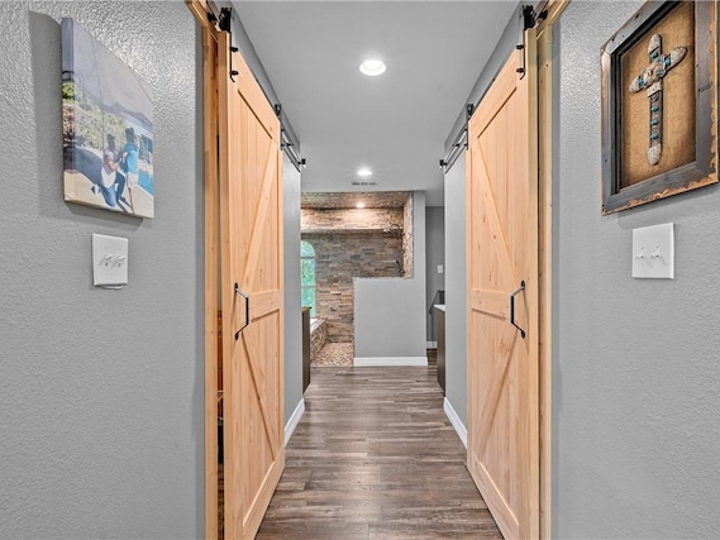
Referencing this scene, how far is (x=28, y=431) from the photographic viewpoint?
74 centimetres

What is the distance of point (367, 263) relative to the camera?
785cm

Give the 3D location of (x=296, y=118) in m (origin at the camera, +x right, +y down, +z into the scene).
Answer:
(-0.47, -1.13, 3.02)

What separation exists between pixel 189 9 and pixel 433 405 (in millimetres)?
3371

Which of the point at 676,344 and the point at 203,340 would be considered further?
the point at 203,340

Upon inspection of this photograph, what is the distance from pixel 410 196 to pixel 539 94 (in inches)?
170

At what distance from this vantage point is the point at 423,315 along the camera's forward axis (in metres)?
5.45

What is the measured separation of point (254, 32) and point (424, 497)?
2522 mm

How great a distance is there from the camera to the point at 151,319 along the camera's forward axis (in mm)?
1143

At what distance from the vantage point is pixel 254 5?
1.76 meters

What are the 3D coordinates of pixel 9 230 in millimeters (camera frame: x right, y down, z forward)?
(-597, -67, 706)

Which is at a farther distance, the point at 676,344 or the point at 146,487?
the point at 146,487

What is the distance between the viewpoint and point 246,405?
1.79 meters

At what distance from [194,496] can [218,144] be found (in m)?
1.27

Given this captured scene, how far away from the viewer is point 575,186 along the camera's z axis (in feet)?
4.39

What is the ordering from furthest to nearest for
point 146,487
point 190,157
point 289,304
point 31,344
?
point 289,304 > point 190,157 > point 146,487 > point 31,344

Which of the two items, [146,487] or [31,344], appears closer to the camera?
[31,344]

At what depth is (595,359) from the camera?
122 cm

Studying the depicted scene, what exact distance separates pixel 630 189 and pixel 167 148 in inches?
51.9

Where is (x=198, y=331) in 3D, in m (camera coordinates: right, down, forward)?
(-0.57, 0.22, 1.46)

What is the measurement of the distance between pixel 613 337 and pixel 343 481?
70.6 inches

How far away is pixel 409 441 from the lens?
9.45 ft

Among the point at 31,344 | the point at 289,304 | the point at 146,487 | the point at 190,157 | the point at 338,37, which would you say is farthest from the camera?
the point at 289,304
